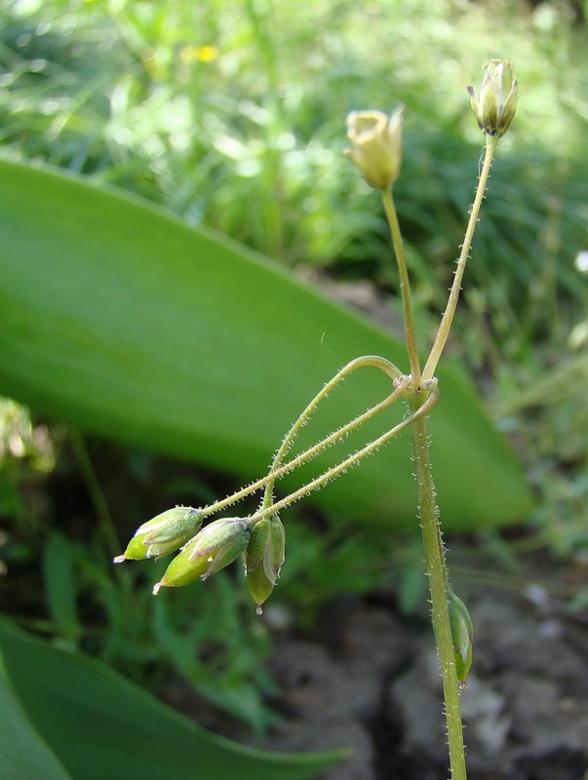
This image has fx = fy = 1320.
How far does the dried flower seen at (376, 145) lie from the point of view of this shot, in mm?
The dried flower seen at (376, 145) sits about 62 mm away.

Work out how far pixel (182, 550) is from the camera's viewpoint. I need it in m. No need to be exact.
0.07 m, roughly.

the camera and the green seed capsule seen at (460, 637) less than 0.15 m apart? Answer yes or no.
yes

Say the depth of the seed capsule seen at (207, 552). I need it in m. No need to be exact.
About 0.07 m.

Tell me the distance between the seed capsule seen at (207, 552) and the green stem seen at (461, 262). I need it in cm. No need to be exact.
approx 2 cm

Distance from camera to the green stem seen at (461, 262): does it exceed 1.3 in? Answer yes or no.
yes

